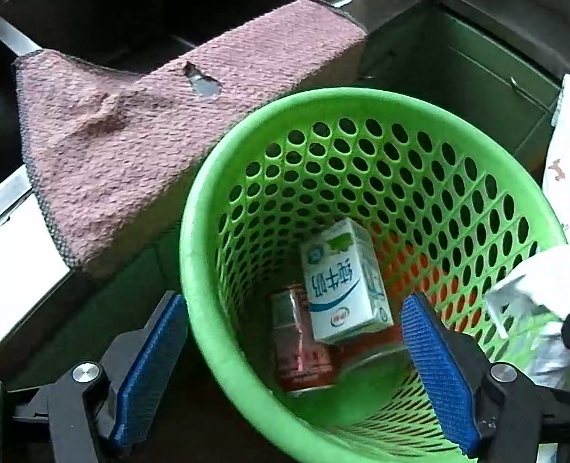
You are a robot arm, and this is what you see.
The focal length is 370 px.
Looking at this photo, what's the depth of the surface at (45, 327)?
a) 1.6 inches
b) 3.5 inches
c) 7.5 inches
c
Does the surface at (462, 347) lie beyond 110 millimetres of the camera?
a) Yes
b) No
b
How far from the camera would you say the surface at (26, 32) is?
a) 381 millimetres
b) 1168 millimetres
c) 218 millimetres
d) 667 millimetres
a
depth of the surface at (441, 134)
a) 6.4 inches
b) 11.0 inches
b
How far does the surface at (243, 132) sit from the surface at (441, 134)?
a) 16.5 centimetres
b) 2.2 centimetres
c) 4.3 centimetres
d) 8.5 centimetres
a
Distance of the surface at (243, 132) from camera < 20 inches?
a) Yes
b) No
a
